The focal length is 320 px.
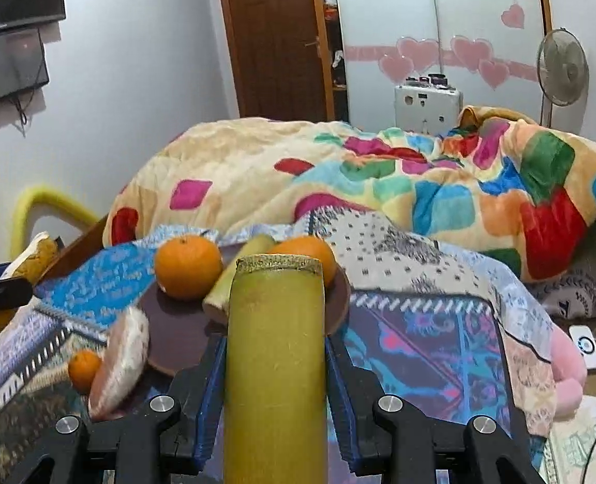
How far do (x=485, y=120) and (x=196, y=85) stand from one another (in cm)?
206.9

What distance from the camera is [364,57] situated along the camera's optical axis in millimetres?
1739

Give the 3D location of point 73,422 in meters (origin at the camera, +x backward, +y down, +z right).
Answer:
(-0.055, 0.044, -0.055)

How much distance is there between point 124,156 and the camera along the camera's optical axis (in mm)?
1532

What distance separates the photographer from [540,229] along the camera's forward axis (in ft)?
1.437

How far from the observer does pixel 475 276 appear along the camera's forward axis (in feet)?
0.978

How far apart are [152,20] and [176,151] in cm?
155.7

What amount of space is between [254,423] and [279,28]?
2.788 metres

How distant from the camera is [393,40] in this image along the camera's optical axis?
162.7 centimetres

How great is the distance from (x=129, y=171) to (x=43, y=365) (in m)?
1.607

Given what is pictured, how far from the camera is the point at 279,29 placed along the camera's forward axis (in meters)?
2.203

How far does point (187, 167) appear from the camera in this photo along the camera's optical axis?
72.2cm

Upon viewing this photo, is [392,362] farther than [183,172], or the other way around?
[183,172]

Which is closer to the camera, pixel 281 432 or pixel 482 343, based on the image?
pixel 281 432

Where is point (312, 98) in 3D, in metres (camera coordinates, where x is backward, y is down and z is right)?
(-2.453, -1.182, 0.137)

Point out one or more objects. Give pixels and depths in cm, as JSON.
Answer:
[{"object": "dark round plate", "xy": [173, 337], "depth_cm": 24.8}]

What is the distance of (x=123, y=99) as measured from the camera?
1.460m

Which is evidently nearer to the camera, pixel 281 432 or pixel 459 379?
pixel 281 432
